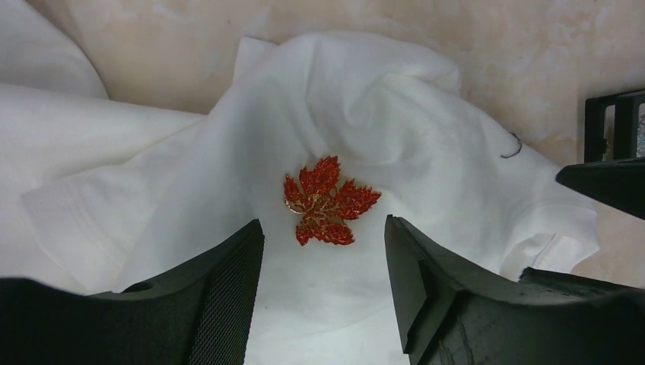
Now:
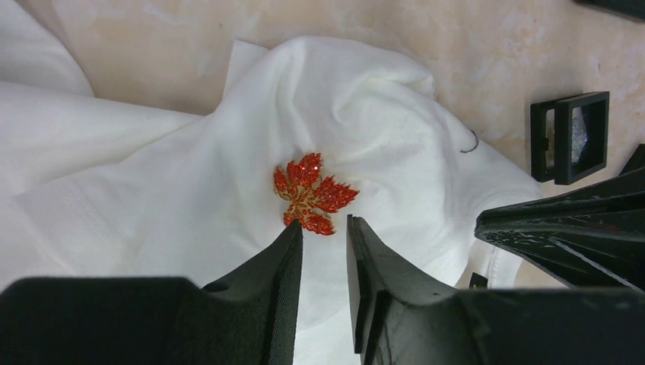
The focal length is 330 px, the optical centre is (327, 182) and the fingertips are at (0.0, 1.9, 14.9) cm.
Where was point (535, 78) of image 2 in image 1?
[592, 69]
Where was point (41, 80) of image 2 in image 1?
[54, 82]
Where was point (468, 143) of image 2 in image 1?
[508, 147]
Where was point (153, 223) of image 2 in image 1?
[145, 227]
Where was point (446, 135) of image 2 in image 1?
[481, 138]
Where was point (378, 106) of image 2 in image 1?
[397, 106]
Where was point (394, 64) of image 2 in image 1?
[414, 58]
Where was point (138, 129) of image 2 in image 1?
[138, 130]
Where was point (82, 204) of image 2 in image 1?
[78, 205]
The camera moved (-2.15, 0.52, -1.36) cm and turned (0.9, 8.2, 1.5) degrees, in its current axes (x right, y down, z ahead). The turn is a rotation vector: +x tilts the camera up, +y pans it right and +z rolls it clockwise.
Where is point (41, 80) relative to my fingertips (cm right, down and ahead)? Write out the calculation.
Match in image 1: (54, 82)
Lens distortion: small
With the camera's turn undone = (54, 82) rotated by (-0.9, -8.2, -1.5) degrees = (-38, 82)
Parallax in x = -38 - 41 = -79 px
Pixels from centre = -38 - 327 = -365 px
Depth = (focal length × move right - pixels from centre × move ahead) / parallax = (330 × (-2.15) - (-365) × (-1.36)) / (-79) = (-709.5 - 496.4) / (-79) = -1205.9 / (-79) = 15.3 cm
Right of the camera ≈ -13.5 cm
Down from the camera ≈ -4.8 cm
Offset = (right, down, depth) - fingertips = (-13.5, -4.8, 15.3) - (0.0, 1.9, 14.9) = (-13.5, -6.7, 0.4) cm
Would closing now pinch that exact spot? no
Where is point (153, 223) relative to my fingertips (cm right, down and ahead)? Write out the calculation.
Match in image 1: (145, 227)
Lens distortion: small
With the camera's turn undone = (145, 227) rotated by (-0.9, -8.2, -1.5) degrees = (79, 243)
Parallax in x = 79 - 153 = -74 px
Pixels from centre = 79 - 327 = -248 px
Depth = (focal length × move right - pixels from centre × move ahead) / parallax = (330 × (-2.15) - (-248) × (-1.36)) / (-74) = (-709.5 - 337.28) / (-74) = -1046.78 / (-74) = 14.1 cm
Right of the camera = (x - centre x) × depth / focal length = (153 - 327) × 14.1 / 330 = -7.4 cm
Down from the camera = (y - centre y) × depth / focal length = (223 - 182) × 14.1 / 330 = 1.8 cm
Offset = (right, down, depth) - fingertips = (-7.4, 1.8, 14.1) - (0.0, 1.9, 14.9) = (-7.4, -0.1, -0.8) cm
Would closing now pinch that exact spot? no
